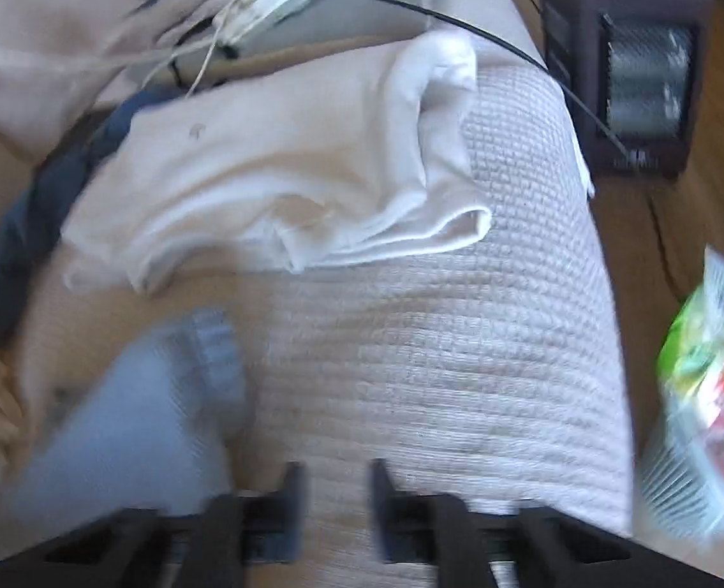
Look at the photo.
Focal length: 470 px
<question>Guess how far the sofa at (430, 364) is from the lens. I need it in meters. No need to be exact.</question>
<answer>0.24 m.</answer>
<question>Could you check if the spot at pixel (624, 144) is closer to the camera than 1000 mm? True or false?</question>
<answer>True.</answer>
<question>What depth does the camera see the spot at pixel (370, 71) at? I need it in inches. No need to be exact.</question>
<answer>12 in, roughly.</answer>
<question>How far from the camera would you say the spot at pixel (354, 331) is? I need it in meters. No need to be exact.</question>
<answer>It's 0.26 m away.</answer>
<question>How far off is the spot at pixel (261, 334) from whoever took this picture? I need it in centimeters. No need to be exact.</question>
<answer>It's roughly 28 cm from the lens.</answer>
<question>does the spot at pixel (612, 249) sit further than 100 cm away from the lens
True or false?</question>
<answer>False.</answer>
